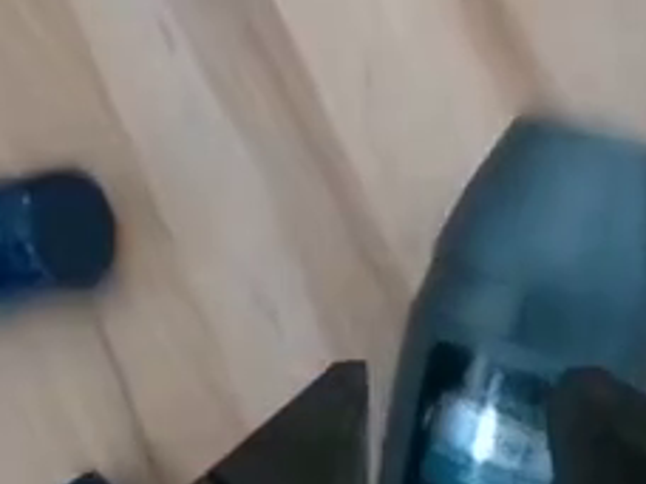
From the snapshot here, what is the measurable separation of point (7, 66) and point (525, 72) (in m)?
0.130

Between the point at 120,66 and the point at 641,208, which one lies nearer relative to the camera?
the point at 641,208

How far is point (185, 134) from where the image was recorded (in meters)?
0.222

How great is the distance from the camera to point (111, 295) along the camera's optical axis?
8.78 inches

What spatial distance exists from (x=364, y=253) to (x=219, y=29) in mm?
65

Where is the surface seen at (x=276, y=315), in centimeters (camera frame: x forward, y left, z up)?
(21.2, 1.0, -1.7)

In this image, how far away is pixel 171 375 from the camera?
0.217 metres

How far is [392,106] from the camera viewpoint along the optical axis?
20.9 centimetres

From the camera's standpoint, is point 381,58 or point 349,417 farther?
point 381,58

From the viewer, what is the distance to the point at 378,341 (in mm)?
205

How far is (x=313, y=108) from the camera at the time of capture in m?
0.214

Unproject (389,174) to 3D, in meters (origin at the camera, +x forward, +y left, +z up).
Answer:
(0.208, -0.015, 0.015)

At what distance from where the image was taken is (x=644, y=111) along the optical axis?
194mm

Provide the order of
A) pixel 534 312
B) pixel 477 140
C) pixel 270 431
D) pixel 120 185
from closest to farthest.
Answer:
pixel 270 431 → pixel 534 312 → pixel 477 140 → pixel 120 185

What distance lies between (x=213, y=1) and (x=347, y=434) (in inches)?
6.37

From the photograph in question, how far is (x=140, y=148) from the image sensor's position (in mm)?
225

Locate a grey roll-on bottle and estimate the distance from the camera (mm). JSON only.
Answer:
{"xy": [508, 406], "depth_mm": 159}

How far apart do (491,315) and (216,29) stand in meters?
0.105
